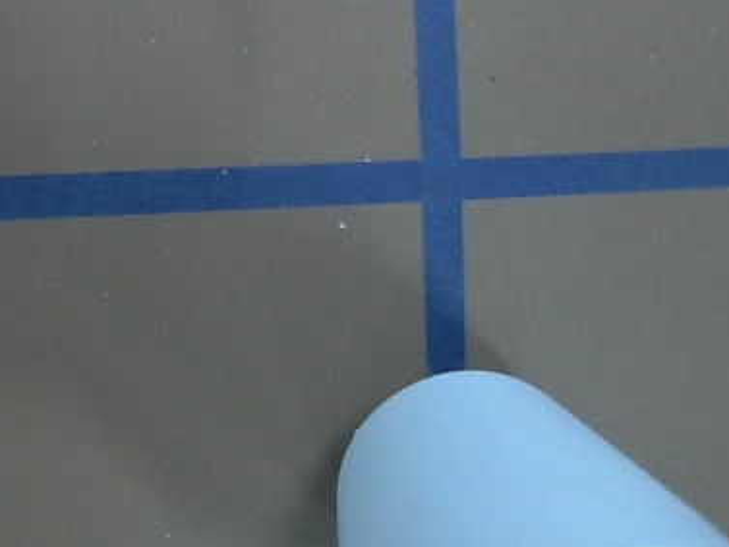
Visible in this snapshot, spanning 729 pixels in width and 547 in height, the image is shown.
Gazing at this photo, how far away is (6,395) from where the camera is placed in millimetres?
200

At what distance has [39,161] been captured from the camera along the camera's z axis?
195 millimetres

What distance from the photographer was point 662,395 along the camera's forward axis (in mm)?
234

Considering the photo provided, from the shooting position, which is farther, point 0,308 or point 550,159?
point 550,159

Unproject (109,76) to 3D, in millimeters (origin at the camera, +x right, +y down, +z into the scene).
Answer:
(-57, -44, 195)

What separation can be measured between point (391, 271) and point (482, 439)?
0.179 ft

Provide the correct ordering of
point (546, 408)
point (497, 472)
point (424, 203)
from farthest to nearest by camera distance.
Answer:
point (424, 203) > point (546, 408) > point (497, 472)

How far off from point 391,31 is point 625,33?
0.058m

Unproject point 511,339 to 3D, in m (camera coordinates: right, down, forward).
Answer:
(0.036, 0.016, 0.223)

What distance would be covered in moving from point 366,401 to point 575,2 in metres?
0.108

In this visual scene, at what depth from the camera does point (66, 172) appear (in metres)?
0.196

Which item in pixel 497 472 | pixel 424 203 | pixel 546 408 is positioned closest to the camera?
pixel 497 472

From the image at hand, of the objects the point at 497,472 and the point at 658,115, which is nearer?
the point at 497,472

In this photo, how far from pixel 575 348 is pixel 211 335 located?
0.089 meters

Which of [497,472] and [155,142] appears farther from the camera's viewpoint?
[155,142]

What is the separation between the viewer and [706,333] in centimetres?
23.4

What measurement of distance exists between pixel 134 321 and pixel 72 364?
1.7 centimetres

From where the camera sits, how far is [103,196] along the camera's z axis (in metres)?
0.198

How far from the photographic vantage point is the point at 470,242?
0.716ft

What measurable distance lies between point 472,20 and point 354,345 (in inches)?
3.22

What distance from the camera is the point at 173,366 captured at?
0.678 feet

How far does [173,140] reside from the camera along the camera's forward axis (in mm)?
200

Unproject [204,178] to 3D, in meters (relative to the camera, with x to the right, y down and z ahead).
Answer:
(-0.037, -0.022, 0.203)
